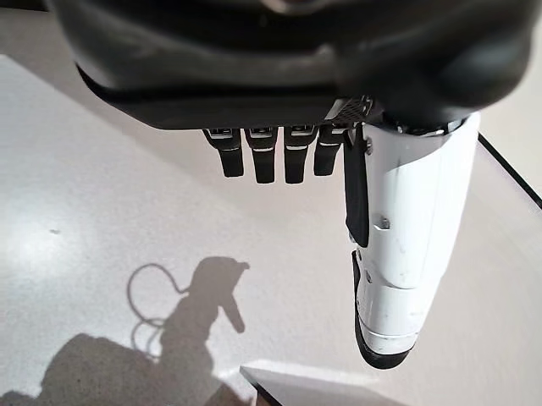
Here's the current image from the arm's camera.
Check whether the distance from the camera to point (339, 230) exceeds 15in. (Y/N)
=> Y.
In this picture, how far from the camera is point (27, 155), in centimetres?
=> 55.8cm.
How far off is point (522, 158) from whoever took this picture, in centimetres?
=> 129.0cm.
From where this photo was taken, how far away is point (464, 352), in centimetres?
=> 70.6cm.
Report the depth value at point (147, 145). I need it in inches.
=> 26.4in.
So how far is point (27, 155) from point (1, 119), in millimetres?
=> 106mm.
